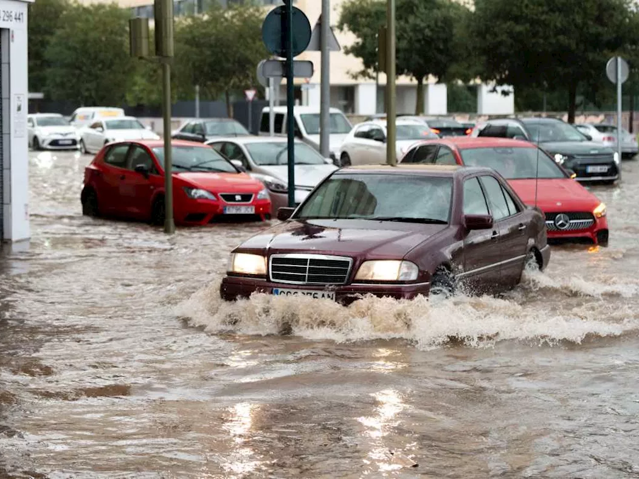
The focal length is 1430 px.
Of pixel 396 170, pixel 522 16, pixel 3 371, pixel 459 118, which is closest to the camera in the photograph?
pixel 3 371

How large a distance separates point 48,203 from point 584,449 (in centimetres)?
2095

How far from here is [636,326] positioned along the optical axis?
36.7 ft

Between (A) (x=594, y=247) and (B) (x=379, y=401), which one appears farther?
(A) (x=594, y=247)

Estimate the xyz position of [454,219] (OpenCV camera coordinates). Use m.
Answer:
(1.12, -0.16, 11.90)

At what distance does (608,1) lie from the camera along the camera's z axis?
164ft

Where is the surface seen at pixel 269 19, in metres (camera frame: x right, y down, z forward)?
(-0.53, -2.36, 15.37)

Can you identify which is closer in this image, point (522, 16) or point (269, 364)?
point (269, 364)

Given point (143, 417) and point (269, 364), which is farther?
point (269, 364)

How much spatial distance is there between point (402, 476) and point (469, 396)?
204 centimetres

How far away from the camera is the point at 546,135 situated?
3262cm

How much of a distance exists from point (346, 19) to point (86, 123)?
1638 centimetres

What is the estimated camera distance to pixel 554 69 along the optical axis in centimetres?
5117

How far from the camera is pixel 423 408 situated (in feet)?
26.8

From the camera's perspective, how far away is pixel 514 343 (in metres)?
10.5

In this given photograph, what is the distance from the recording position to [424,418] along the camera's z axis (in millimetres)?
7897

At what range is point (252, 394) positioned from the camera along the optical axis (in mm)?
8604

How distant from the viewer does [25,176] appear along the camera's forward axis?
1888 cm

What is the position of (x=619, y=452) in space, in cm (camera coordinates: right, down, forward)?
(149, 106, 713)

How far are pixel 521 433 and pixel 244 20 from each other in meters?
60.7

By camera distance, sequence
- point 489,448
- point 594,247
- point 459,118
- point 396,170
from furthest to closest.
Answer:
point 459,118 → point 594,247 → point 396,170 → point 489,448

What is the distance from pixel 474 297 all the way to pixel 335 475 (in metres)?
5.36

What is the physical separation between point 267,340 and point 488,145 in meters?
9.88
